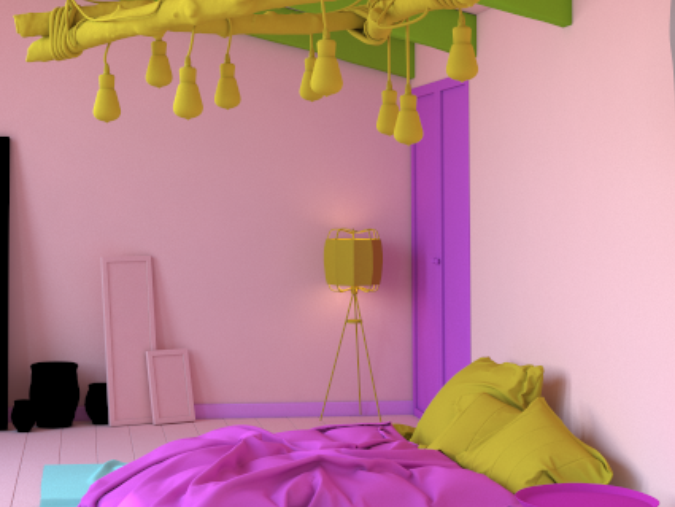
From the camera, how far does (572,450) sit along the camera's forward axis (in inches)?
276

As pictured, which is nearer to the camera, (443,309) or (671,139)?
(671,139)

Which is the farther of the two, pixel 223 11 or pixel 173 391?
pixel 173 391

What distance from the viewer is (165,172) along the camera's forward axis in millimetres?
10916

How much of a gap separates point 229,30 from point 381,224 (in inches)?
235

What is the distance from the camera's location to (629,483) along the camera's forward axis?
22.9 ft

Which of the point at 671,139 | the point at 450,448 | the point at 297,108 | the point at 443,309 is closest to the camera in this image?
the point at 671,139

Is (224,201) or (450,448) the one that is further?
(224,201)

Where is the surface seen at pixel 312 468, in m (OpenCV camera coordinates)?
(-0.13, 1.03, 6.89)

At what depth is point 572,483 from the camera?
258 inches

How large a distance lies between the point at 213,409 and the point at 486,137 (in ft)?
10.8

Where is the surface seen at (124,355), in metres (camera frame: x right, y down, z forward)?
(-1.63, 0.78, 10.72)

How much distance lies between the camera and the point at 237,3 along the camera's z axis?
4435 millimetres

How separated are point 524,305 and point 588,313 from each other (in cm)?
105

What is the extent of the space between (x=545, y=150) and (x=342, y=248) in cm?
291

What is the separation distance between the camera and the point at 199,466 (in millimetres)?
7159

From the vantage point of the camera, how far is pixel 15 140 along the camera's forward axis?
10696 mm

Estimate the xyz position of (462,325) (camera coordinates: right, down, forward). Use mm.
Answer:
(857, 488, 9920)

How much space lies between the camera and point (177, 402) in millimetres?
10823

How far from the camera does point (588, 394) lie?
24.6 ft

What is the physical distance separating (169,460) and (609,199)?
8.63 ft

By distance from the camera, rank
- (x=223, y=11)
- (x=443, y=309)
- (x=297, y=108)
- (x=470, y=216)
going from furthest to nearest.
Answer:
(x=297, y=108)
(x=443, y=309)
(x=470, y=216)
(x=223, y=11)

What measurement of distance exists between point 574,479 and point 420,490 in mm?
728
